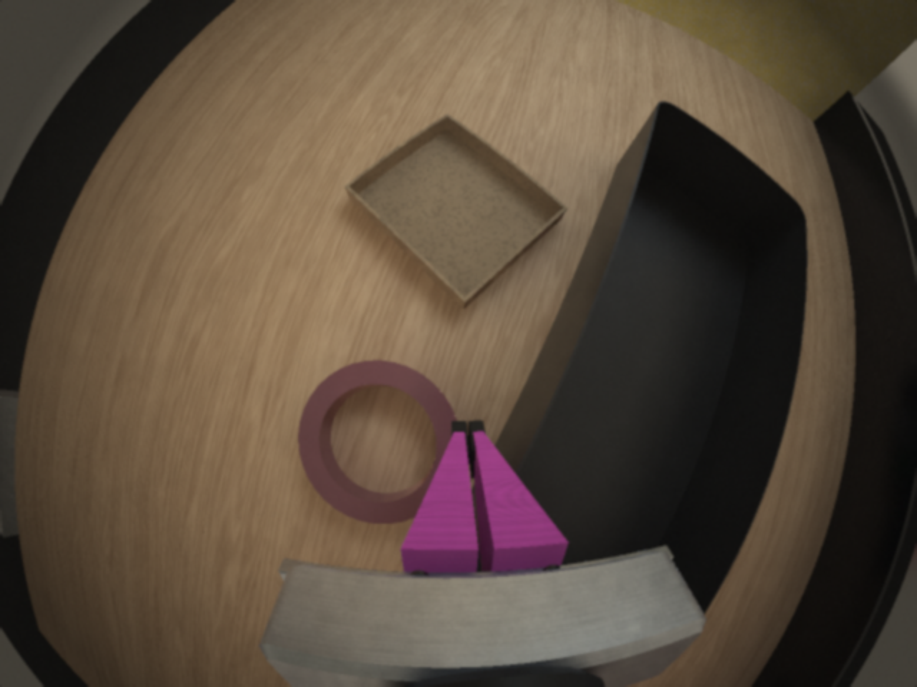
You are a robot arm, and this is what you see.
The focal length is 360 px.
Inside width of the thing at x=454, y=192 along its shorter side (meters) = 0.10
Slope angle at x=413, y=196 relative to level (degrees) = 0
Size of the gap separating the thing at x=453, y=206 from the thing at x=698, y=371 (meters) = 0.03
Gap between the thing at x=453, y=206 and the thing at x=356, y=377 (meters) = 0.05
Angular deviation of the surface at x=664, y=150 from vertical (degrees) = 0
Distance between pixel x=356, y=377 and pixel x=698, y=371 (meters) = 0.26
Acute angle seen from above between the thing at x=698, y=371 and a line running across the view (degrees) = 63
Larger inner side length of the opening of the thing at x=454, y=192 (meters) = 0.13
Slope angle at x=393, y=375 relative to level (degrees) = 0
